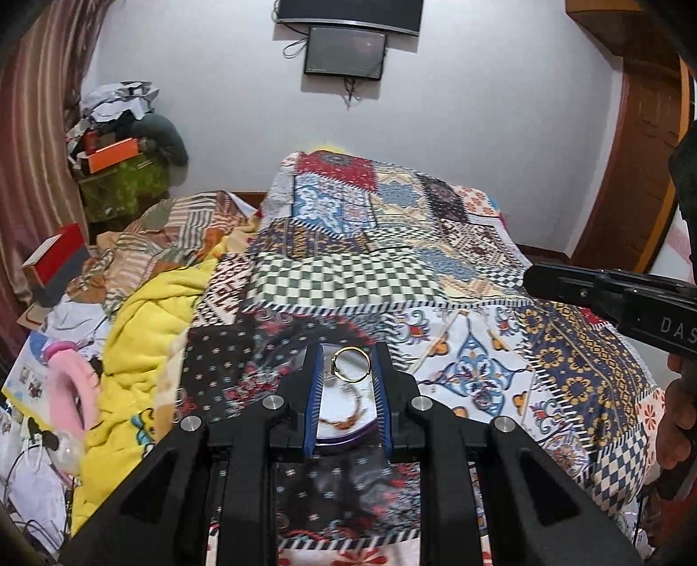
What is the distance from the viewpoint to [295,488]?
0.172 m

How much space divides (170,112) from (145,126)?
0.912ft

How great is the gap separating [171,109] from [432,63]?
4.968 ft

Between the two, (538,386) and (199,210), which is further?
(199,210)

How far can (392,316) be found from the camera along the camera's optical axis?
33.0cm

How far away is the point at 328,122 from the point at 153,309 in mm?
1349

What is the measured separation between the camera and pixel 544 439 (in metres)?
0.208

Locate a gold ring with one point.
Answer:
(350, 363)

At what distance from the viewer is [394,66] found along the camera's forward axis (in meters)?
1.105

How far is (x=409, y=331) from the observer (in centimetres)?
31.8

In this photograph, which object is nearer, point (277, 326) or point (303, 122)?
point (277, 326)

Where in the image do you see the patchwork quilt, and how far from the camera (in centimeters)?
(356, 280), 37.2 centimeters

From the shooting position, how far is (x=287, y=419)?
0.243 feet

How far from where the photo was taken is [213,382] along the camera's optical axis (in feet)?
0.827

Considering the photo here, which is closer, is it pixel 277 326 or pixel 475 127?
pixel 277 326

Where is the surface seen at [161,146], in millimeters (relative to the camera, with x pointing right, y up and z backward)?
(-1033, 757, -1108)

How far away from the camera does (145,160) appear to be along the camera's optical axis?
1.062 metres

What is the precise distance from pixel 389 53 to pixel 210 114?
1041mm

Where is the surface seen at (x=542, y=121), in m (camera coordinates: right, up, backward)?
(1.289, 1.073, -1.228)
